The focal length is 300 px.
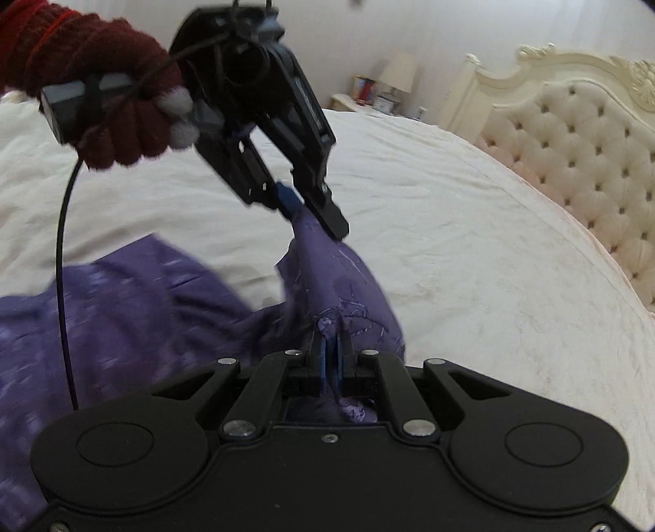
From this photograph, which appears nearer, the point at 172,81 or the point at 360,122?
the point at 172,81

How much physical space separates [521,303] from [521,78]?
1.090m

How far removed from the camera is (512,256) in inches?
25.35

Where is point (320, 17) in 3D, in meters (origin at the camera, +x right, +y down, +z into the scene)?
(-0.066, -1.264, 1.107)

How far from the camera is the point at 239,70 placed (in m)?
0.156

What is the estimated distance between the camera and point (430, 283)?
477 millimetres

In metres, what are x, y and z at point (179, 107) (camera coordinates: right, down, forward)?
(-0.102, -0.109, 0.160)

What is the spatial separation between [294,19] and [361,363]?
63.44 inches

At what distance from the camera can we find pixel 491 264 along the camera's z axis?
0.586m

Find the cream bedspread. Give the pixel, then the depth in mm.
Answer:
[471,253], 587 mm

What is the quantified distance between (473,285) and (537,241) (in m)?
0.436

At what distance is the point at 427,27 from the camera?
1185 millimetres

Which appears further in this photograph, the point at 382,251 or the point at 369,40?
the point at 369,40

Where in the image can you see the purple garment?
(352, 282)

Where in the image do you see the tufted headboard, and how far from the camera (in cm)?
(573, 143), 87.7 cm

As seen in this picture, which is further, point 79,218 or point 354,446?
point 79,218

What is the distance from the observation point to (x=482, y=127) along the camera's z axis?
1146 millimetres

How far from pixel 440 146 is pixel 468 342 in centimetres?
84.5

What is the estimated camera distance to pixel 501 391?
0.072 meters

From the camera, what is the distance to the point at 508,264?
609 millimetres
